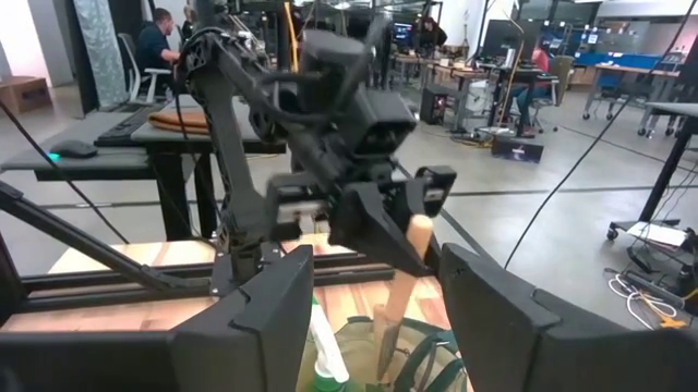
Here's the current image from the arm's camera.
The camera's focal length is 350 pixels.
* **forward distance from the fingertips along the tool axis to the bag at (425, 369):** 19 cm.
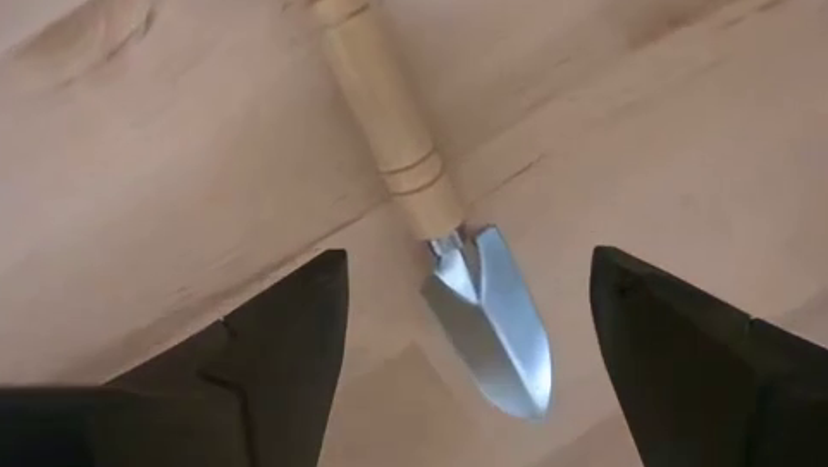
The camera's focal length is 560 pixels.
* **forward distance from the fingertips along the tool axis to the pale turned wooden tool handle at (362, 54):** 6 cm.
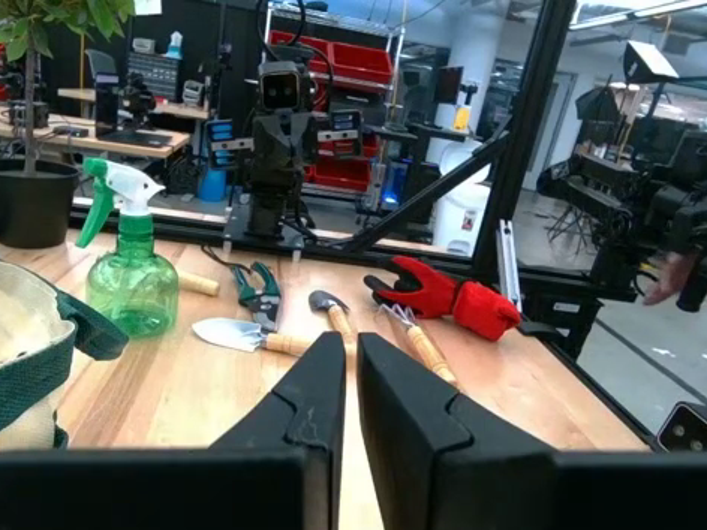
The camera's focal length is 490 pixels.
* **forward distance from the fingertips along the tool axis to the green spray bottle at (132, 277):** 33 cm.
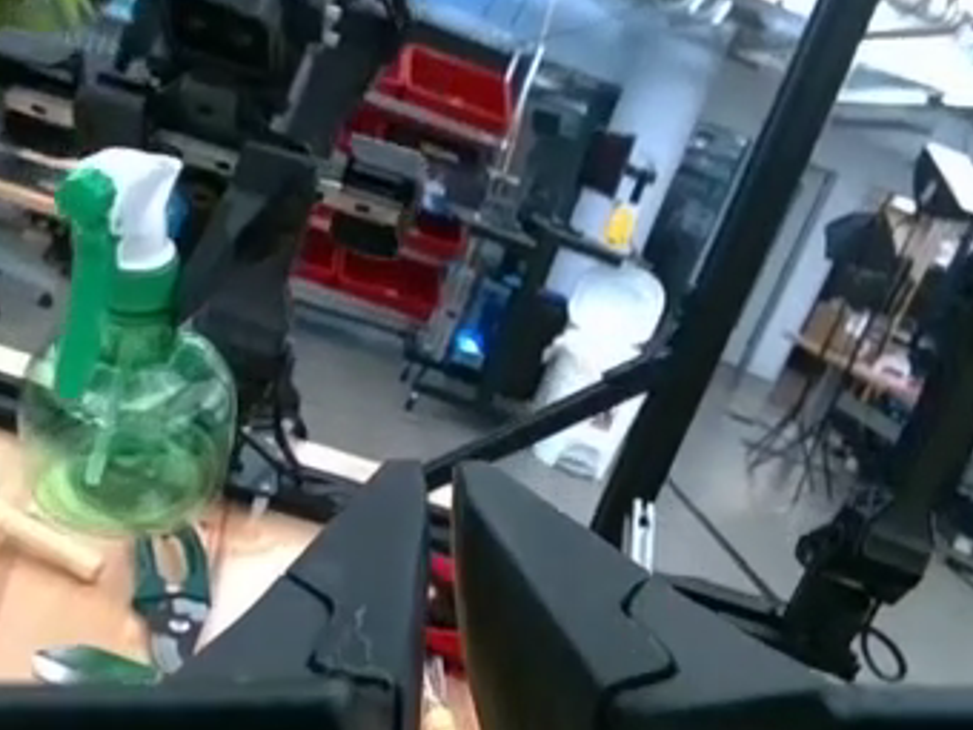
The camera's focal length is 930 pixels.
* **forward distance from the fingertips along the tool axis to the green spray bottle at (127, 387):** 23 cm.
